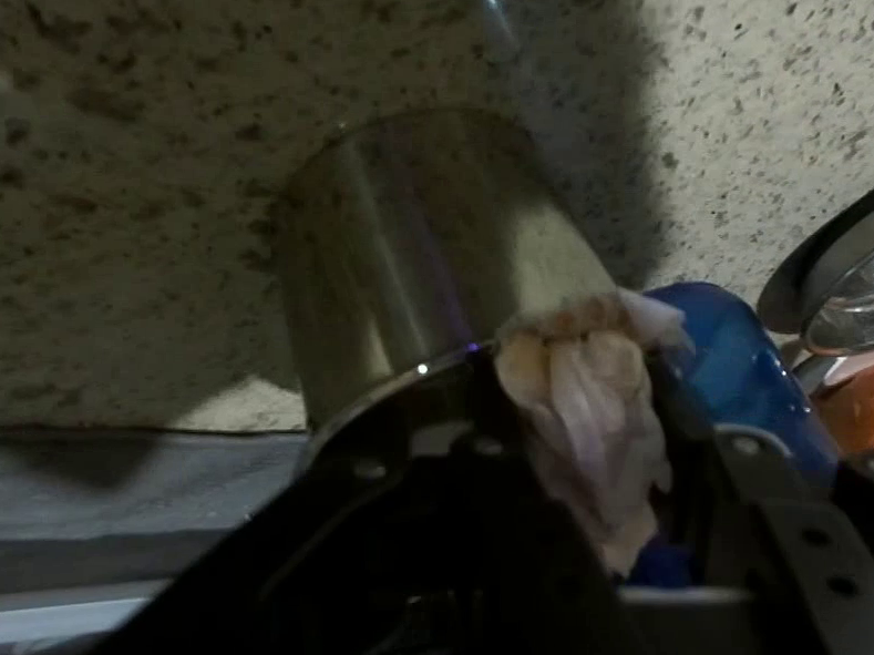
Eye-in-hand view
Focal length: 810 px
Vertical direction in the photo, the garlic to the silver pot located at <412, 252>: up.
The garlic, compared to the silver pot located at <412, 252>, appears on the right side in the image.
